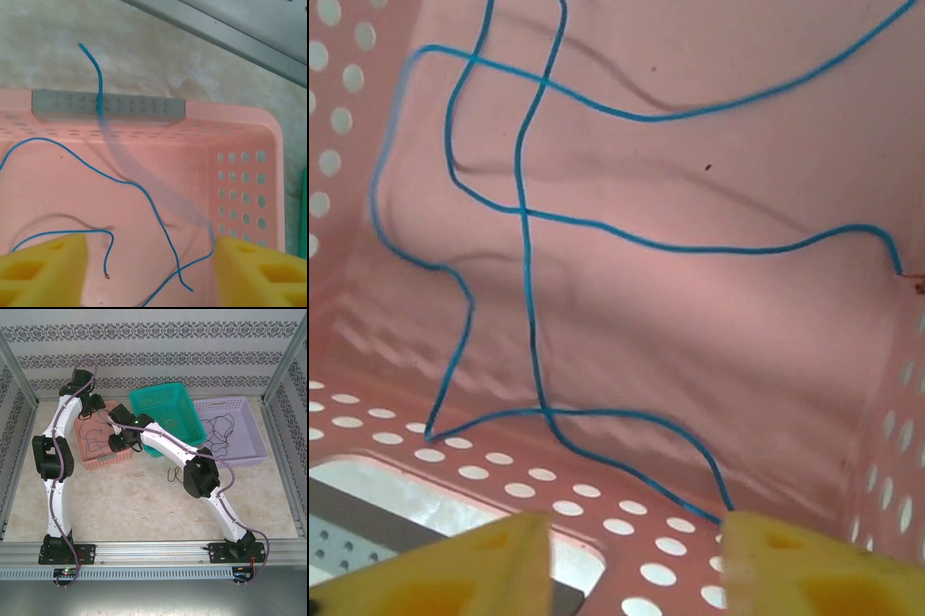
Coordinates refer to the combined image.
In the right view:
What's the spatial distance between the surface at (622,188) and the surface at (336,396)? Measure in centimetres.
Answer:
Approximately 11.8 cm
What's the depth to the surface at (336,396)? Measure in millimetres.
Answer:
Approximately 192 mm
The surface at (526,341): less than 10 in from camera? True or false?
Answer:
True
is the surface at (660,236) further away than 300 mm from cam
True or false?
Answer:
False
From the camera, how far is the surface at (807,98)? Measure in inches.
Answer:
Approximately 7.0 in
